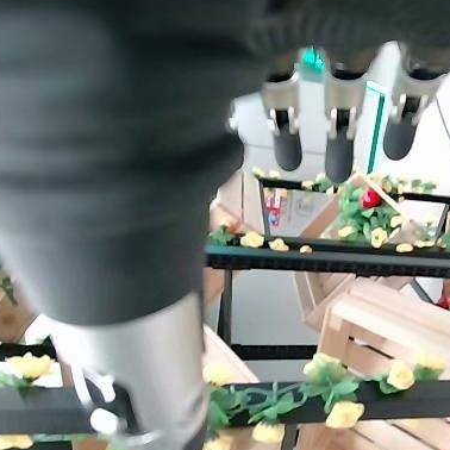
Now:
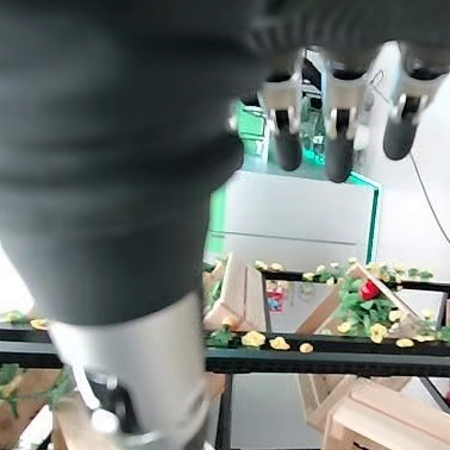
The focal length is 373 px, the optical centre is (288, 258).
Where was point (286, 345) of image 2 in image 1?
[285, 247]
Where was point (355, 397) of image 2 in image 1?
[354, 293]
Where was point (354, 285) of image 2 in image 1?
[355, 193]
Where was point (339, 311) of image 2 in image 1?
[339, 219]
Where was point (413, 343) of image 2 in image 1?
[412, 248]
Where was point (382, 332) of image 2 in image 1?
[383, 237]
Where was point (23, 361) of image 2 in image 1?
hidden
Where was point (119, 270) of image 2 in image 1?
on the gripper
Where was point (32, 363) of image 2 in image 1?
hidden
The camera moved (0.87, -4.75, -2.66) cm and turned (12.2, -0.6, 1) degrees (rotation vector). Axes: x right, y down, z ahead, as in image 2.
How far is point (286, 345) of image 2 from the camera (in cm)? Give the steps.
In image 1: (285, 247)
Lens distortion: small
Without the rotation = (285, 247) rotated by (-12.2, 0.6, -1) degrees = (289, 327)
Disparity in y = 327 - 345 = -18 px
Pixels from centre = 327 - 258 = 69 px
Depth = (focal length * move down - pixels from centre * move ahead) / disparity = (373 * (-4.75) - 69 * (-2.66)) / (-18) = (-1771.75 - (-183.54)) / (-18) = -1588.21 / (-18) = 88.2 cm
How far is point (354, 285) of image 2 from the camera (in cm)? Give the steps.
In image 1: (355, 193)
Lens distortion: small
Without the rotation = (355, 193) rotated by (-12.2, 0.6, -1) degrees = (358, 272)
Disparity in y = 272 - 285 = -13 px
Pixels from centre = 272 - 258 = 14 px
Depth = (focal length * move down - pixels from centre * move ahead) / disparity = (373 * (-4.75) - 14 * (-2.66)) / (-13) = (-1771.75 - (-37.24)) / (-13) = -1734.51 / (-13) = 133.4 cm
